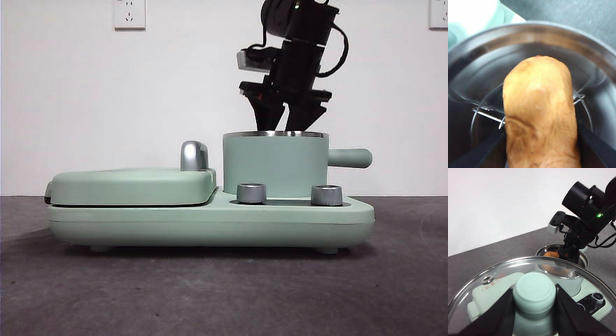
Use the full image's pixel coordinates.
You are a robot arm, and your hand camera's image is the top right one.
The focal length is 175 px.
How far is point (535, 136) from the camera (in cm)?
10.0
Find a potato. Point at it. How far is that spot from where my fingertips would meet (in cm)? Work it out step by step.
Where the fingertips would meet: at (543, 129), depth ≈ 12.3 cm
Potato: at (539, 118), depth ≈ 10.3 cm
Ahead = object depth − fingertip depth = 10.3 − 12.3 = -2.0 cm
Right of the fingertips ≈ -0.2 cm
Down from the fingertips ≈ -1.1 cm
Distance = √(ahead² + right² + down²) = √((-2.0)² + (-0.2)² + (-1.1)²) = 2.3 cm
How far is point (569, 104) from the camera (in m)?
0.109
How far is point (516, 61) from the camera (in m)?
0.130
